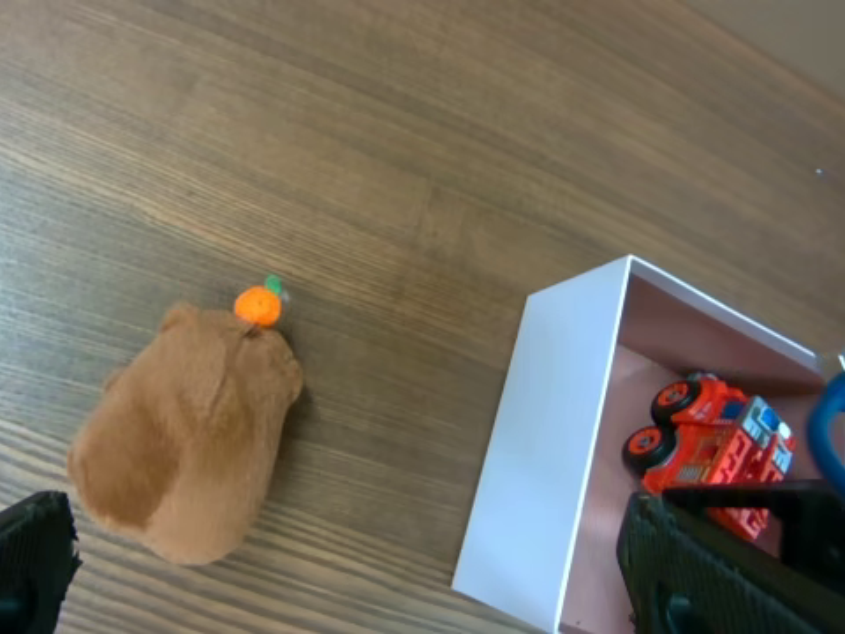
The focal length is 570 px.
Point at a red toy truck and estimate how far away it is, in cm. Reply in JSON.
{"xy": [719, 441], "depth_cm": 33.8}
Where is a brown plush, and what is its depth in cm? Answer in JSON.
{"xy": [169, 458], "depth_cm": 21.9}
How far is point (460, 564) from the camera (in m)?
0.325
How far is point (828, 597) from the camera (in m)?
0.061
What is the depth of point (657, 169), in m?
0.450
